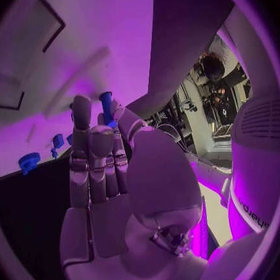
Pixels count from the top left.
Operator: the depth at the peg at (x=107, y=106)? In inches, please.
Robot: 4.4 inches
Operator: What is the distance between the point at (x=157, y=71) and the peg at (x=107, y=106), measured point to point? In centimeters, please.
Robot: 11.2 centimeters
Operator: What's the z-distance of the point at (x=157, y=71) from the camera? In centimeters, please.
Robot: 14.7 centimeters
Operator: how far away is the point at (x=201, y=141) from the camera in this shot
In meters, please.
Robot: 2.398 meters
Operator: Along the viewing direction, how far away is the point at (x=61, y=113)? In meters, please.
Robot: 0.087 meters
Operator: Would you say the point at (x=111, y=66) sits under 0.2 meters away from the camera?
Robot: Yes
